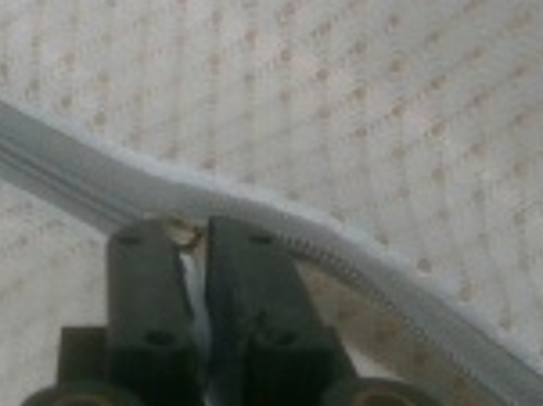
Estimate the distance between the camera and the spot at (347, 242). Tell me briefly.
Around 0.126 meters.
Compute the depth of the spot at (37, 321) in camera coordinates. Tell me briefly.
About 0.141 meters.
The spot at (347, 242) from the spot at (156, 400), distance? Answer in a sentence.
It's about 0.057 meters.
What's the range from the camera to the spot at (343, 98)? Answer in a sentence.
That's 0.145 meters.
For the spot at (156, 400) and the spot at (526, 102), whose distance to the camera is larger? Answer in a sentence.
The spot at (526, 102) is the farther one.
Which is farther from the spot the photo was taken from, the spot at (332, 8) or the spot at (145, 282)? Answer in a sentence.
The spot at (332, 8) is more distant.
